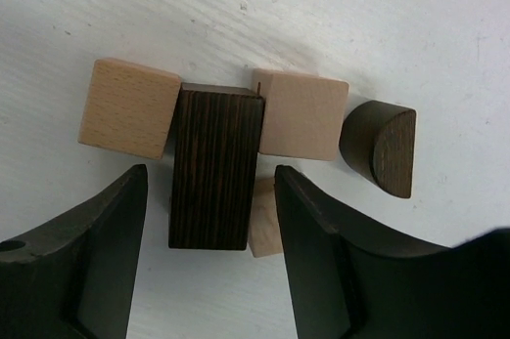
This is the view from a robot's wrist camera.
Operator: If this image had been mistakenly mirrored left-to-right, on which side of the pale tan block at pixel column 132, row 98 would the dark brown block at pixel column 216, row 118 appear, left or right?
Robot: left
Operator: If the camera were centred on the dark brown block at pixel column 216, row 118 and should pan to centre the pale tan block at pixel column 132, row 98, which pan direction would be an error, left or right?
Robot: right
